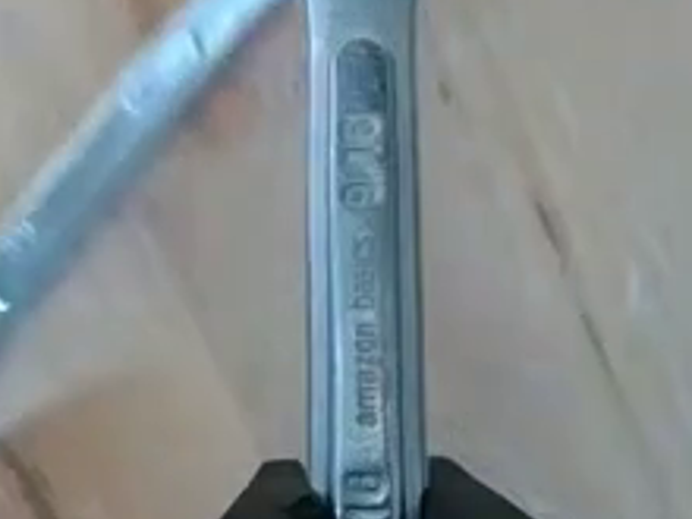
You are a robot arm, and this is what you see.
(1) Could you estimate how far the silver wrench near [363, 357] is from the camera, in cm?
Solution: It's roughly 10.0cm from the lens.
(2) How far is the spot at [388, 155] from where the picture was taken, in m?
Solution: Close to 0.106m.
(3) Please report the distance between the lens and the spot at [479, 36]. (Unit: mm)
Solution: I'd estimate 146mm.
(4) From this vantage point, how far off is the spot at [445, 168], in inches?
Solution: About 5.7in.
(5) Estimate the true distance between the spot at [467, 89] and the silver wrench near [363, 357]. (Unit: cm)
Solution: Looks like 5.8cm.
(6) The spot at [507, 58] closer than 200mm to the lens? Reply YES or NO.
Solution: YES
